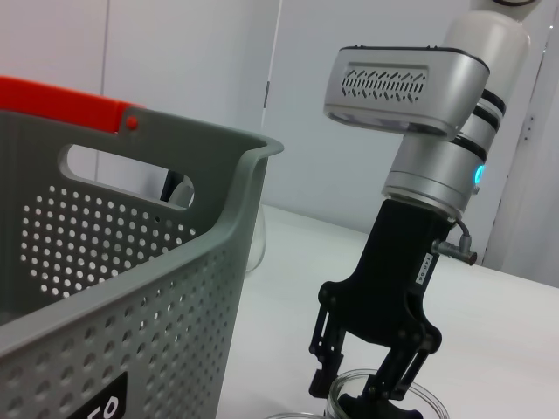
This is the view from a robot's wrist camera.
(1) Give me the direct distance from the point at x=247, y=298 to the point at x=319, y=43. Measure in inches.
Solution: 18.6 in
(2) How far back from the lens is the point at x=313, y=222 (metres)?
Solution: 0.878 m
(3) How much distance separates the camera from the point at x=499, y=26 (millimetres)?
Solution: 319 mm
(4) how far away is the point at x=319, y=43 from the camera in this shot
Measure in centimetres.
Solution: 84.8 cm
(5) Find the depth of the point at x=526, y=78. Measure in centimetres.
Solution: 77.9 cm
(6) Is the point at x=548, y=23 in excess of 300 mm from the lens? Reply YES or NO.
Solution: YES
